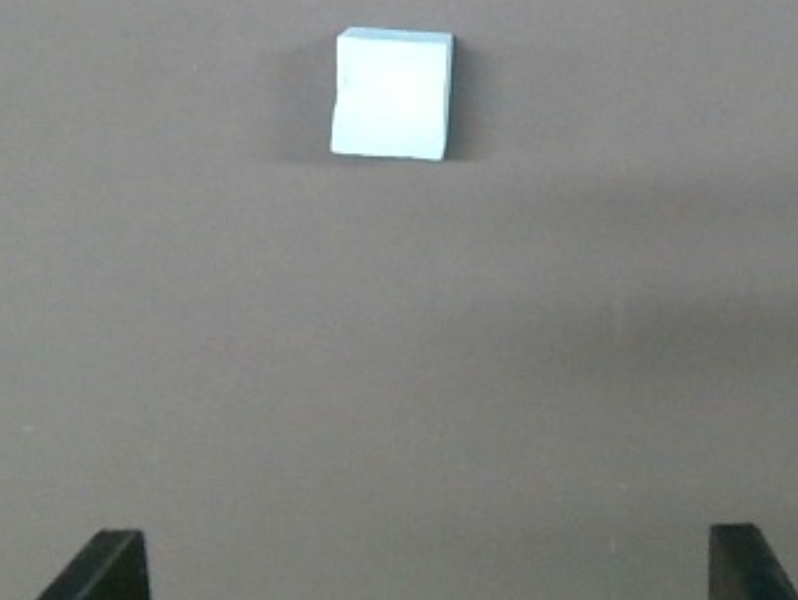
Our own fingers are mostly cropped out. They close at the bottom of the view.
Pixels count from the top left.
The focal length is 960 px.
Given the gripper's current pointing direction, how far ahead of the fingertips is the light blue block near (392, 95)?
Around 34.8 centimetres to go.
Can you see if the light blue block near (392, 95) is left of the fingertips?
yes
